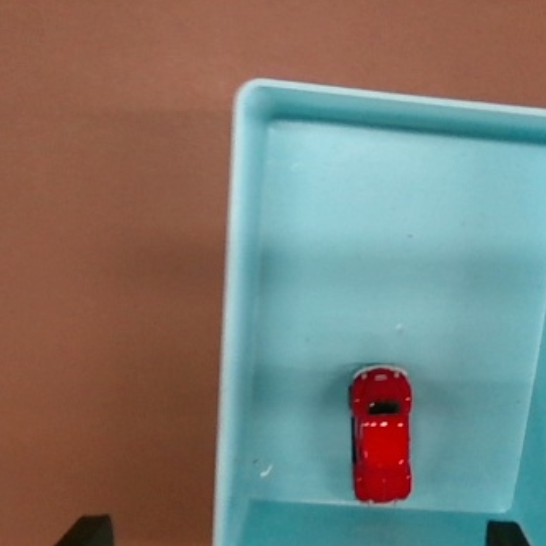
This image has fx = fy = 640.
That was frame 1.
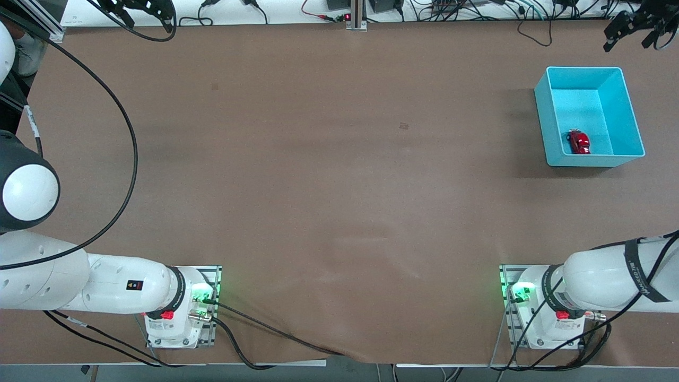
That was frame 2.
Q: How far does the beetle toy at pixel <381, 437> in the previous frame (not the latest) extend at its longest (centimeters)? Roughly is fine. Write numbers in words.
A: Ten centimetres.
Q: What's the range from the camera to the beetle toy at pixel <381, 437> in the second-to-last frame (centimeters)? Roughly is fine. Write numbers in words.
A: Forty-six centimetres.
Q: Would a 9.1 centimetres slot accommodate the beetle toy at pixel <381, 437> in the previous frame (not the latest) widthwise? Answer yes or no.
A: Yes.
